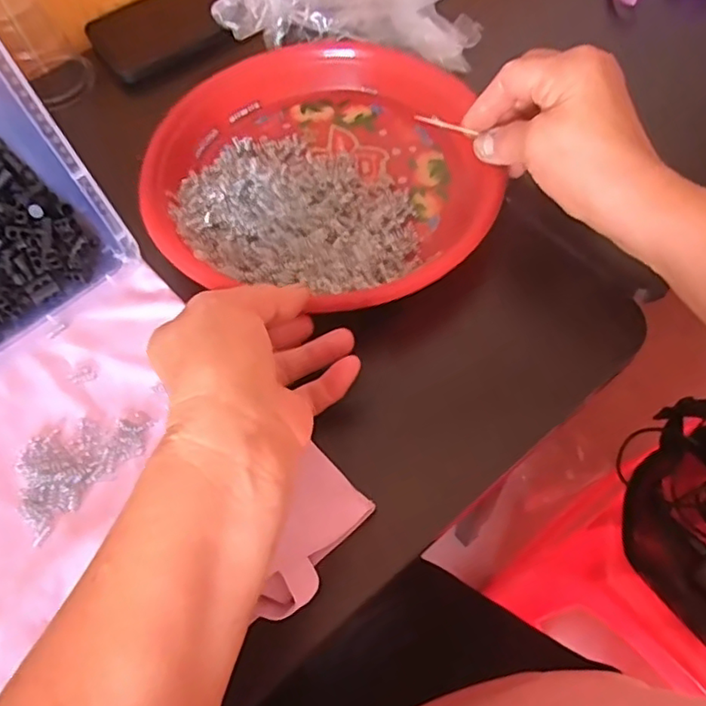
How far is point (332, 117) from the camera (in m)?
0.401
